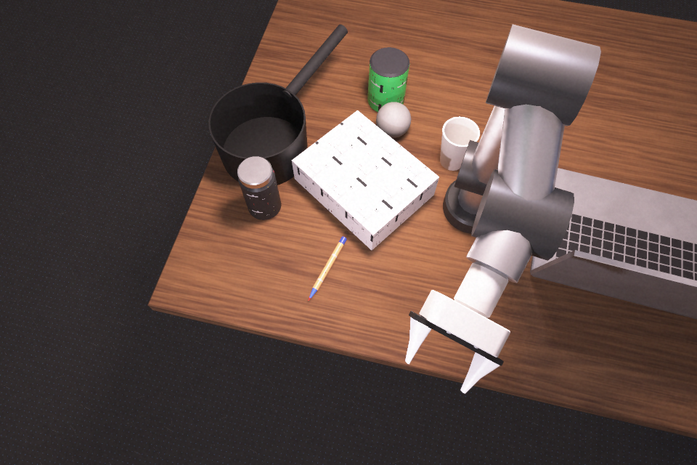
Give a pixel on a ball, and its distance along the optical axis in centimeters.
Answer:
(393, 119), 95.1 centimeters

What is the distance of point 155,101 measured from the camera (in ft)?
7.27

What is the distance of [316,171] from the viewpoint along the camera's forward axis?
2.942ft

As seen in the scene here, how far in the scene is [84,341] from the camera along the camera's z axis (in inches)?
68.82

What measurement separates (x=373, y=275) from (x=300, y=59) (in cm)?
51.2

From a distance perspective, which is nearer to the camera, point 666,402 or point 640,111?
point 666,402

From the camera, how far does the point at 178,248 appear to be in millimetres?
898

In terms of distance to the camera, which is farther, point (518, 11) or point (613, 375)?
point (518, 11)

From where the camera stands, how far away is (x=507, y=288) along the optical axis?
34.16 inches

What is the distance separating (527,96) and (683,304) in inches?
18.93

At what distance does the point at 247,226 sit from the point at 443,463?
1.09m

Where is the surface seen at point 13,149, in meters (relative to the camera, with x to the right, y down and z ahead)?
(-1.366, -0.339, 2.101)

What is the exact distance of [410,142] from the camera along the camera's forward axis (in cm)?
100.1

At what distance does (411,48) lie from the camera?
3.652 ft

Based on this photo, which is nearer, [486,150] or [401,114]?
[486,150]

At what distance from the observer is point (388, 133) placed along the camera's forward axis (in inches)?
38.18

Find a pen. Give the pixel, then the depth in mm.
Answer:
(327, 267), 872 mm

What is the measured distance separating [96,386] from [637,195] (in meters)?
1.64

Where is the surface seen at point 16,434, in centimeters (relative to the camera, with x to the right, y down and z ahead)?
(-104.2, 63.2, 161.6)
